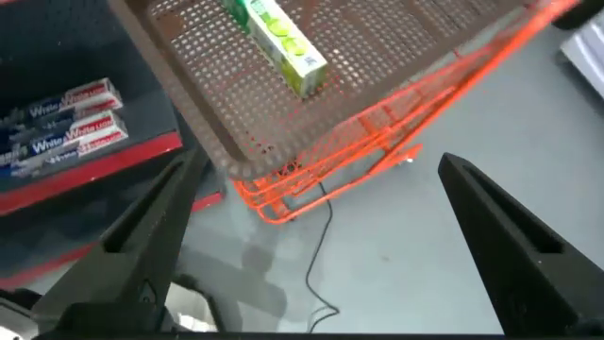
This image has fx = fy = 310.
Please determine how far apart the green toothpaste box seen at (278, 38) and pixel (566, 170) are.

Around 145.6 centimeters

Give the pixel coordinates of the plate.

I don't see any plate in this image.

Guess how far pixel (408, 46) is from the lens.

Around 42.8 centimeters

